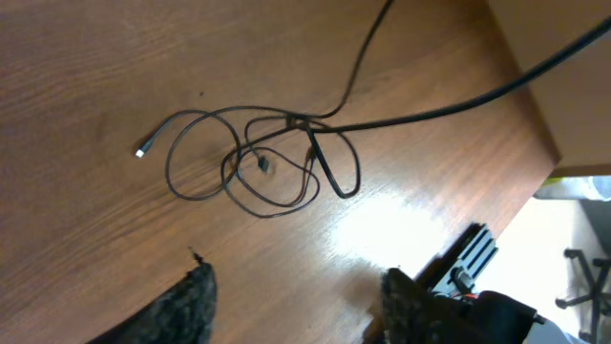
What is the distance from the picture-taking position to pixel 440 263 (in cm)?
53.8

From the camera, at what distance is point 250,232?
40.5 centimetres

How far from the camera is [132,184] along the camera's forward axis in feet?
1.163

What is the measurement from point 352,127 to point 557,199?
7.436 ft

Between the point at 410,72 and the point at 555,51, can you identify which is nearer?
the point at 410,72

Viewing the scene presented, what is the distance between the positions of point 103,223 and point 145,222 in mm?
42

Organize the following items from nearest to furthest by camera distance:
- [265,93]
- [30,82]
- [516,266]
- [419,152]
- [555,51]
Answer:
1. [30,82]
2. [265,93]
3. [419,152]
4. [555,51]
5. [516,266]

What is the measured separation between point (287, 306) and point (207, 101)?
29.0 cm

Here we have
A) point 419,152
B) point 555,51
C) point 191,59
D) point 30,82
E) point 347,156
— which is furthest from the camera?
point 555,51

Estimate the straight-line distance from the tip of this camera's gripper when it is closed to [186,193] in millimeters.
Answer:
318

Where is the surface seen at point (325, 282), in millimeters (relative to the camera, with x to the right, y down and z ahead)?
(27, 156, 442)

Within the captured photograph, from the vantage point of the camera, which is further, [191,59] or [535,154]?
[535,154]

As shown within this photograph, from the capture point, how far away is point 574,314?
7.142ft

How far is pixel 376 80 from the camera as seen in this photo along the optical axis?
0.524m

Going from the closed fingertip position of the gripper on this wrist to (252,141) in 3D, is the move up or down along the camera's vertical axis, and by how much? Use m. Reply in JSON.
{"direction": "up", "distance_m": 0.075}

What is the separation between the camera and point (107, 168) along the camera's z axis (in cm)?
34.6

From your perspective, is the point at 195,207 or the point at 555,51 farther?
the point at 555,51

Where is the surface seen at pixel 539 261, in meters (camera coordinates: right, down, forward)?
(1.589, 0.603, 2.086)

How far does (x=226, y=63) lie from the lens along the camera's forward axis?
41.9 cm

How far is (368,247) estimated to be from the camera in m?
0.478

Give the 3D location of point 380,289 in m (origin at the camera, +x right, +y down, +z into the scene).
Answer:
(0.115, 0.181, 0.480)

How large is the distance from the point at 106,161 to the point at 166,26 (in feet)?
0.610

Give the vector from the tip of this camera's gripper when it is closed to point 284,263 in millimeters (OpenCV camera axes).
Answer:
(-28, 89, 325)

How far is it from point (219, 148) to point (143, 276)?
6.82 inches

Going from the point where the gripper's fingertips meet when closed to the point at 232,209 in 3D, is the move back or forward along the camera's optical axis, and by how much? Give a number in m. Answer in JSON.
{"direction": "forward", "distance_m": 0.304}

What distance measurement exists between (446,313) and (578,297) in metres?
3.021

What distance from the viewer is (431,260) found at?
530 mm
